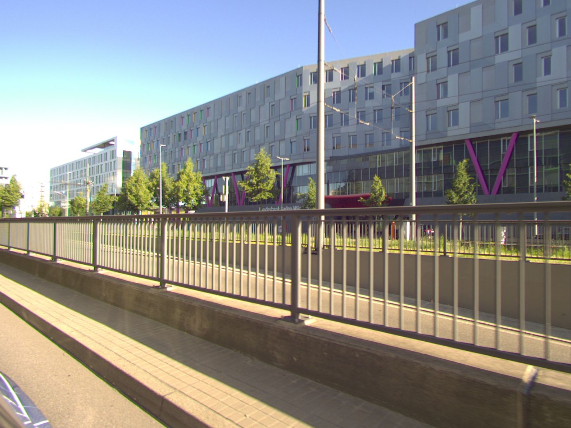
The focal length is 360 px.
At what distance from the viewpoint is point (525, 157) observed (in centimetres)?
3954

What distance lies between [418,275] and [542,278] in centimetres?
299

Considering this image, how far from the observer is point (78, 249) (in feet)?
23.8

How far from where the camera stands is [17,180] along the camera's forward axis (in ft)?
154

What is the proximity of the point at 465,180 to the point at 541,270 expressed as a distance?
28195 mm

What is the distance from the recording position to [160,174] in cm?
7193

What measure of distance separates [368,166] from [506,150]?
1826cm

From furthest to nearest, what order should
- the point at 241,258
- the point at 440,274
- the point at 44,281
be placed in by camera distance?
1. the point at 241,258
2. the point at 440,274
3. the point at 44,281

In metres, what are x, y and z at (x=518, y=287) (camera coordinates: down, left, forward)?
(1.71, -5.63, 8.49)

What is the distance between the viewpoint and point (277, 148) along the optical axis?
6509cm

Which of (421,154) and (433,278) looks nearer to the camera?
(433,278)

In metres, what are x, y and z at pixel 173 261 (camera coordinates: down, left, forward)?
(2.23, 5.36, 17.44)

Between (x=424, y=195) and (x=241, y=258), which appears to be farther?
(x=424, y=195)

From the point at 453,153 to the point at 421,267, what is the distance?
130 feet

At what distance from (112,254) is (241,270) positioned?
8.94 meters

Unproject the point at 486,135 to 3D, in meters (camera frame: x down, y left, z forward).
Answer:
(-9.02, -23.61, 41.43)

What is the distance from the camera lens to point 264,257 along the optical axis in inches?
583

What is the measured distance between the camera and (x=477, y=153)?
42794 mm

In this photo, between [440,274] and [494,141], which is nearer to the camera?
[440,274]

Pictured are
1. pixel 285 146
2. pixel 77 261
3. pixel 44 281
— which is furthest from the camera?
pixel 285 146

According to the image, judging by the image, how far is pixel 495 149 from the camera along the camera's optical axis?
4154 centimetres

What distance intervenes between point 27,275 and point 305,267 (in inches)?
322

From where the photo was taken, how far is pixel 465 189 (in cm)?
3257
